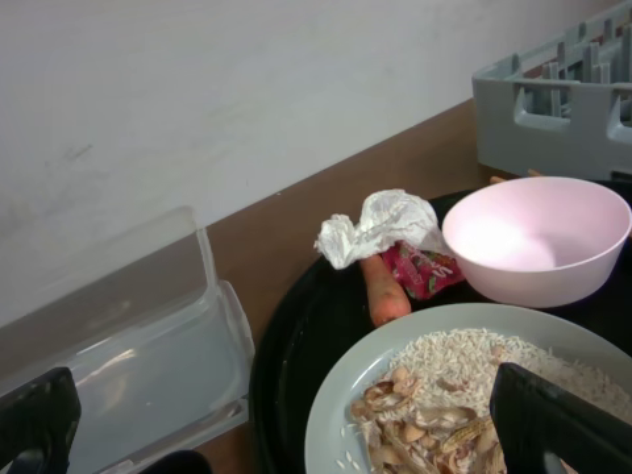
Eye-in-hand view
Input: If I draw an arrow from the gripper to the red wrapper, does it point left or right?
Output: Right.
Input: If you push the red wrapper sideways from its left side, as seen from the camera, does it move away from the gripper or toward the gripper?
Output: Away from the gripper.
